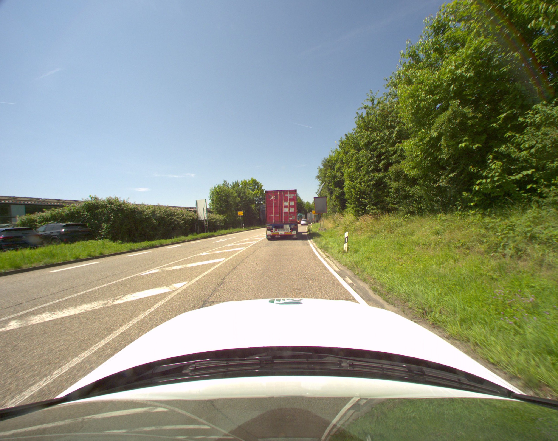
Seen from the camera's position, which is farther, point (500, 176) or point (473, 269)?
point (500, 176)

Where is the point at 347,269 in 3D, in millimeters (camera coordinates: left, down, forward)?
(-1951, 1522, 6351)

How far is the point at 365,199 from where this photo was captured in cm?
1491

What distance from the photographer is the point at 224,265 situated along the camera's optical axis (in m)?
7.08

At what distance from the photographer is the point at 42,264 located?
7.73 metres

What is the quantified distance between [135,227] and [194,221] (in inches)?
314

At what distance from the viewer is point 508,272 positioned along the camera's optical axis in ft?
13.1

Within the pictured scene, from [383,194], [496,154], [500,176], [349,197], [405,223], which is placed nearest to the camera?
[500,176]

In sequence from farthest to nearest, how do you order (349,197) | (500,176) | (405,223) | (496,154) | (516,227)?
(349,197) > (405,223) > (496,154) > (500,176) > (516,227)

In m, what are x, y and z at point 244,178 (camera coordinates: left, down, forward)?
(10.87, -11.23, 58.76)

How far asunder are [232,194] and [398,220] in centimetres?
3183

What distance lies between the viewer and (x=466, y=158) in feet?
25.5

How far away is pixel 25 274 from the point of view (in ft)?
21.2

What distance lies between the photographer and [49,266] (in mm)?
7903

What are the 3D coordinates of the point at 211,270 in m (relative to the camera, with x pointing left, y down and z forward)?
(2.20, 1.55, 6.47)

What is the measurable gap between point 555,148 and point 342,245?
615cm

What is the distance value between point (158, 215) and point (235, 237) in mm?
6726

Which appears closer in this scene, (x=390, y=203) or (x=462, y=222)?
(x=462, y=222)

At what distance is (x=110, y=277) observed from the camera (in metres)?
5.81

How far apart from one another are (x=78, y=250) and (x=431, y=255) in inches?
576

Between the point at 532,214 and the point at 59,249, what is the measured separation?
56.1 ft

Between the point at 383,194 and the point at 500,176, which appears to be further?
the point at 383,194

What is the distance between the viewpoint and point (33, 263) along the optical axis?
24.9 feet
